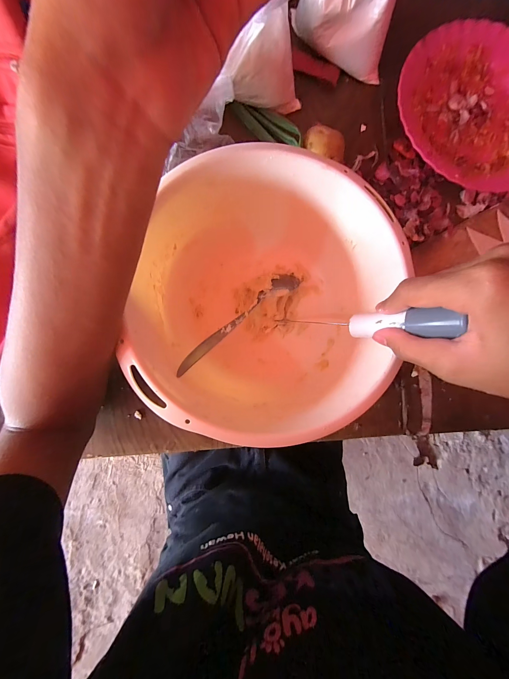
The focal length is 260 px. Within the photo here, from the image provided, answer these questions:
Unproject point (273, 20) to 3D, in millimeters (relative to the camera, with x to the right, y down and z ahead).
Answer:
(18, -306, 253)

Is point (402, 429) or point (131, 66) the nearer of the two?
point (131, 66)

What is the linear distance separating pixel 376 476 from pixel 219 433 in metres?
1.13

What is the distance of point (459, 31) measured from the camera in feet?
1.08

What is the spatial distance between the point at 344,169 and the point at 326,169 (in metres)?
0.02

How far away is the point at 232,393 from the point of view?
0.873ft

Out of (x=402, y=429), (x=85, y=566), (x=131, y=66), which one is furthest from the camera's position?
(x=85, y=566)

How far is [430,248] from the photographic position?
328 millimetres

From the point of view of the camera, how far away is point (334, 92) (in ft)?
1.12

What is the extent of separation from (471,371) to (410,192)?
0.946ft

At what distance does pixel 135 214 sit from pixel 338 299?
0.23 metres

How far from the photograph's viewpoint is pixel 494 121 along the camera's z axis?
1.149 feet

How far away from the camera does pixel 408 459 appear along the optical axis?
3.616 ft

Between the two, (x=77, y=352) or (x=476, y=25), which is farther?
(x=476, y=25)

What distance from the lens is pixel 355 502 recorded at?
104.1 cm

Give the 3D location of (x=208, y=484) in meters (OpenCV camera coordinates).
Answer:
(-0.072, 0.226, 0.410)

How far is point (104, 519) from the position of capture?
97.4 cm

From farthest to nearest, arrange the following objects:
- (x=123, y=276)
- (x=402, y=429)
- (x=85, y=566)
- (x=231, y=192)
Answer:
1. (x=85, y=566)
2. (x=402, y=429)
3. (x=231, y=192)
4. (x=123, y=276)

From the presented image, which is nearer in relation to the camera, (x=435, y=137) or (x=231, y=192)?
(x=231, y=192)

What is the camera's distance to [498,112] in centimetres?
35.2

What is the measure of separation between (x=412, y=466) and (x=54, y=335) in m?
1.33

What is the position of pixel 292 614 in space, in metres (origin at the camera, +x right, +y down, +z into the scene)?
(0.028, 0.203, 0.195)

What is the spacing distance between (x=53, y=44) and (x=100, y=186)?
1.63 inches
